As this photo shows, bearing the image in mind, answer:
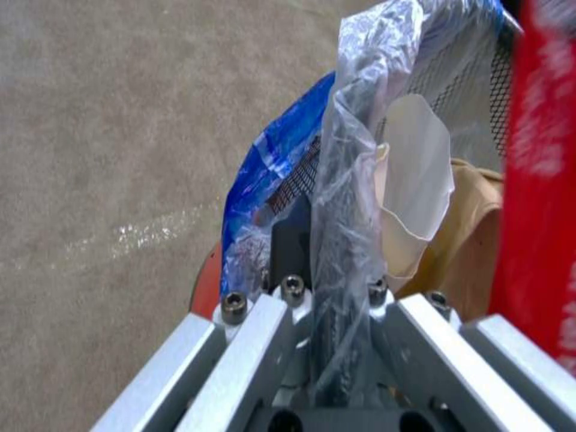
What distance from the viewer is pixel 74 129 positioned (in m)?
0.542

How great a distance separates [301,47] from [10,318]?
836mm

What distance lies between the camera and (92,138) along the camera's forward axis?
0.546 m

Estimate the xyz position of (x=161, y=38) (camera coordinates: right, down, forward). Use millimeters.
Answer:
(-316, -329, 724)

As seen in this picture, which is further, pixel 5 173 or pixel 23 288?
pixel 5 173

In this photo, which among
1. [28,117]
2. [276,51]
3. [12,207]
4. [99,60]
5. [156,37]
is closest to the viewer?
[12,207]

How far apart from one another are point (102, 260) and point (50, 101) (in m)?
0.283

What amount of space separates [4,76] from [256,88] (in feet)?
1.652

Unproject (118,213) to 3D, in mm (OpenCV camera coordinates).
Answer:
(-294, 0, 501)

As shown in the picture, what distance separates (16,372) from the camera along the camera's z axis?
0.370m

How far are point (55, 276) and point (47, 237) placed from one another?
0.178ft

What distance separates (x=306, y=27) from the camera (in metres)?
0.970

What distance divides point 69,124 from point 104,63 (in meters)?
0.150

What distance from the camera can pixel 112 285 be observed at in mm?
450

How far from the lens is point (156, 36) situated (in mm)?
723

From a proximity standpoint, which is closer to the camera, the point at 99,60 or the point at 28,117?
the point at 28,117

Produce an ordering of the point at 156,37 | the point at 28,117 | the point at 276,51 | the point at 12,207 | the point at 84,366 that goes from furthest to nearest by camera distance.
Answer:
1. the point at 276,51
2. the point at 156,37
3. the point at 28,117
4. the point at 12,207
5. the point at 84,366

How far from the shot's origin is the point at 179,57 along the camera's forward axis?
717mm

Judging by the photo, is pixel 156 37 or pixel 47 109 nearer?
pixel 47 109

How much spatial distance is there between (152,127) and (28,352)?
35.8 centimetres

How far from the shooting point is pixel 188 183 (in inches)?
22.61

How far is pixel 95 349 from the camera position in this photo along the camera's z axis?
1.336 ft

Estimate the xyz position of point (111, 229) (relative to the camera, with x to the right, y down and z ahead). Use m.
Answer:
(-0.297, 0.020, 0.486)
